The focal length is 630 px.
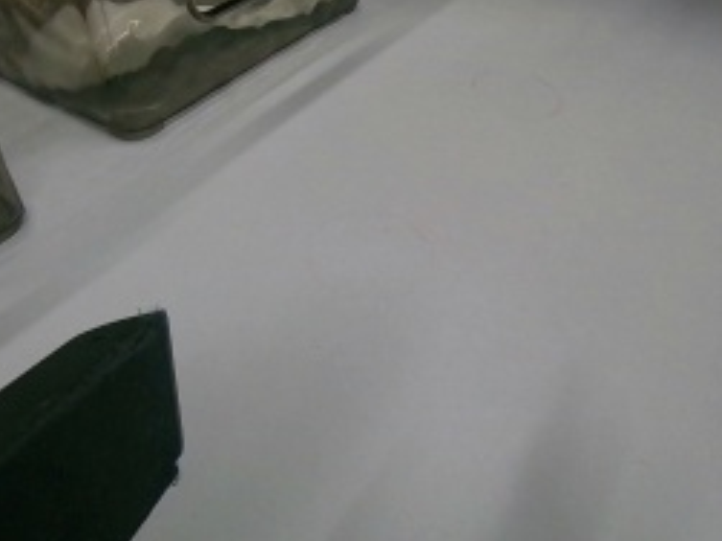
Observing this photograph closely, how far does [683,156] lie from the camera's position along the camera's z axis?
0.249 meters

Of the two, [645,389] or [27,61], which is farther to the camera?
[27,61]

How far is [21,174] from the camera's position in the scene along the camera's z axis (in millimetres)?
216

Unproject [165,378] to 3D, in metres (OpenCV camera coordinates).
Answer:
(-0.024, 0.014, 0.081)

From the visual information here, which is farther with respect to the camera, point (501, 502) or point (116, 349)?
point (501, 502)

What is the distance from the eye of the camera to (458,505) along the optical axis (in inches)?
5.67

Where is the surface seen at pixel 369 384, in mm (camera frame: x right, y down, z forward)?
(3, 30, 167)

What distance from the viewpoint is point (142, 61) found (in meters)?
0.215

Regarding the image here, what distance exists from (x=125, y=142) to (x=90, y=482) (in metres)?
0.182

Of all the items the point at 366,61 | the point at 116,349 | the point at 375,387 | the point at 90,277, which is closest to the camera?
the point at 116,349

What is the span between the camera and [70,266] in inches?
7.49

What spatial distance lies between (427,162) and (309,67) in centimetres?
7.6

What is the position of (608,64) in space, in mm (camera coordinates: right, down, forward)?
(121, -101, 298)

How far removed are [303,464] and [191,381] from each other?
0.038 m

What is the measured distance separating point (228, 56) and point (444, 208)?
104 mm

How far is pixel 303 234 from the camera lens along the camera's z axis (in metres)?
0.204

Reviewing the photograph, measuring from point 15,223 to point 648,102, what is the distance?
0.836 feet

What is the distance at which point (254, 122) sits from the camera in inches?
9.59

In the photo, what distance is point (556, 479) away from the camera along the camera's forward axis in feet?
0.490

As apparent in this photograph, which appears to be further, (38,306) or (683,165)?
(683,165)

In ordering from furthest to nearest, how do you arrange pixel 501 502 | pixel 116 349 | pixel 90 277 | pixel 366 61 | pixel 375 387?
1. pixel 366 61
2. pixel 90 277
3. pixel 375 387
4. pixel 501 502
5. pixel 116 349

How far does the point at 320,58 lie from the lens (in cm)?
27.9

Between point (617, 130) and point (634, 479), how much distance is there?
161 millimetres
